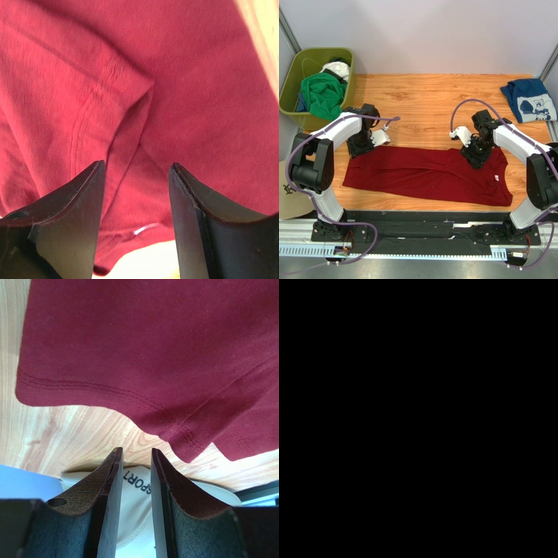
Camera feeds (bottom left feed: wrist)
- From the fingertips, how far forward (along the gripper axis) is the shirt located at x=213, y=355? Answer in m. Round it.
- 0.02 m.
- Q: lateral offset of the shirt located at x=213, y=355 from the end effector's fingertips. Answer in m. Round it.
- 0.04 m to the right.
